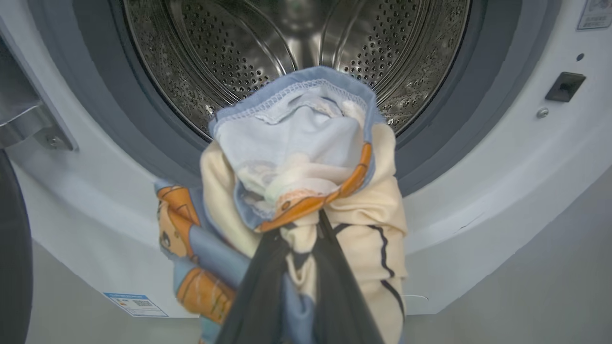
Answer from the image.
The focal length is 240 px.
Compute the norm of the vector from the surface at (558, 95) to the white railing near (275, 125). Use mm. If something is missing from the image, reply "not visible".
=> not visible
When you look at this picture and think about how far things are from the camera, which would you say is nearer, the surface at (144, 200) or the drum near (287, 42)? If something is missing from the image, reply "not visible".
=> surface at (144, 200)
